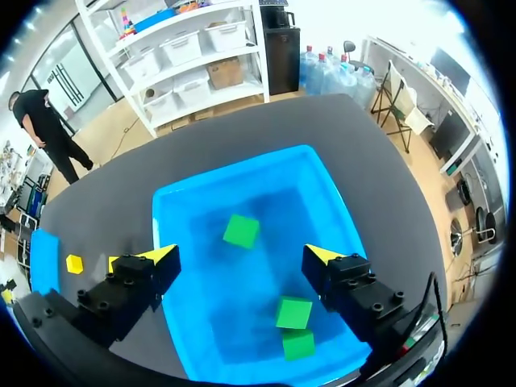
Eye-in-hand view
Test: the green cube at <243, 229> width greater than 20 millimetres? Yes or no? Yes.
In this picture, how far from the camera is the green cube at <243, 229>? 16.7 centimetres.
